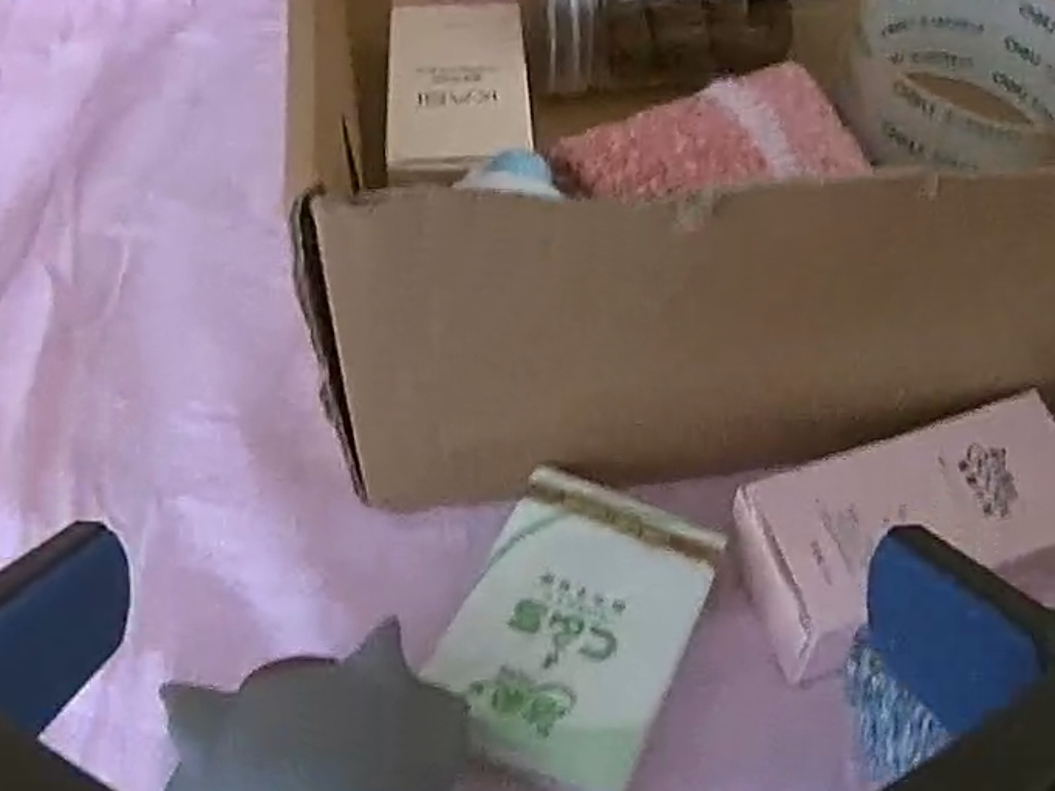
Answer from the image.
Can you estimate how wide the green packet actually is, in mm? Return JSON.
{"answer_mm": 44}
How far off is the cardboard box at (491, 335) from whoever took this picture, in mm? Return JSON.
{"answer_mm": 209}
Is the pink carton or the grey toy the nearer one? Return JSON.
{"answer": "grey toy"}
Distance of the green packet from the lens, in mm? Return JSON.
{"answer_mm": 218}
